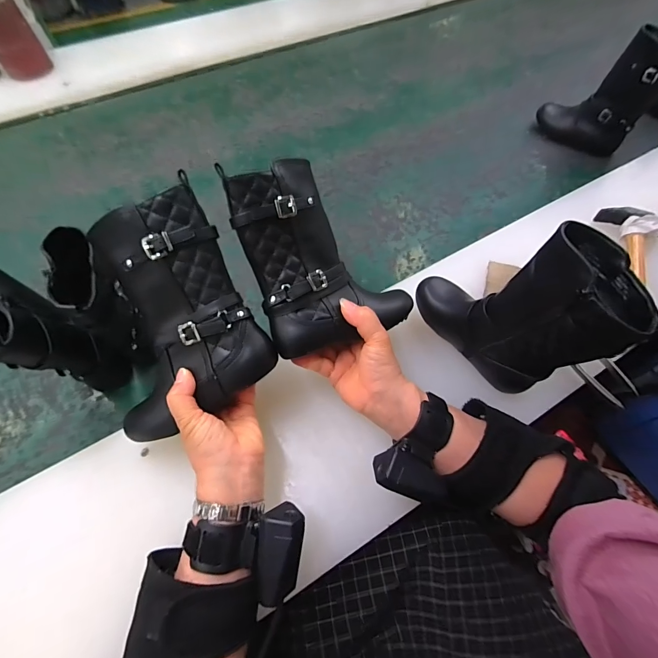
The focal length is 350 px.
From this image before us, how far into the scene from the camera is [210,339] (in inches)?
13.33

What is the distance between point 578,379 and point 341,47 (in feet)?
3.602

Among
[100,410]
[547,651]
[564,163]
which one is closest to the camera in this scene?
[547,651]

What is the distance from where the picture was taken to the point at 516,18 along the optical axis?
1.035 meters

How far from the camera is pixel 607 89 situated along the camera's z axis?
64.6 centimetres

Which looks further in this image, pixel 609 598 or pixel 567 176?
pixel 567 176

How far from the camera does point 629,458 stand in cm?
55.8

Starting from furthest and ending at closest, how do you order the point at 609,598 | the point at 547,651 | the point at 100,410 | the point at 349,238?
the point at 349,238, the point at 100,410, the point at 547,651, the point at 609,598

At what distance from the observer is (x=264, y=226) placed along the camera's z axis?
1.096 feet

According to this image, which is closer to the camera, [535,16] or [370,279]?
[370,279]

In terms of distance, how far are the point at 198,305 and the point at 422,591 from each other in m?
0.399

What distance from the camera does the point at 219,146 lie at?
2.471 feet

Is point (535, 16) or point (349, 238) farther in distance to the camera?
point (535, 16)

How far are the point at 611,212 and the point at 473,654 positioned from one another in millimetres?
622

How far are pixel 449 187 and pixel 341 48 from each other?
2.194 ft

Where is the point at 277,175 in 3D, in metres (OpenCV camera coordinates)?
(-0.049, -0.147, 0.328)

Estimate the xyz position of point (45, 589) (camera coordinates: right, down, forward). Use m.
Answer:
(-0.272, 0.249, 0.358)

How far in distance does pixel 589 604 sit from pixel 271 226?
1.321 ft

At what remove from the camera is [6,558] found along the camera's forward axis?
1.220 ft

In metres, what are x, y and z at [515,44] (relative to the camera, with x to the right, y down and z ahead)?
(0.530, -0.810, 0.946)

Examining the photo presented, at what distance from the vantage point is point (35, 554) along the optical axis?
1.223ft

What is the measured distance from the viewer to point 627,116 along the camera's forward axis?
649 millimetres

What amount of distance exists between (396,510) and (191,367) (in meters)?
0.249
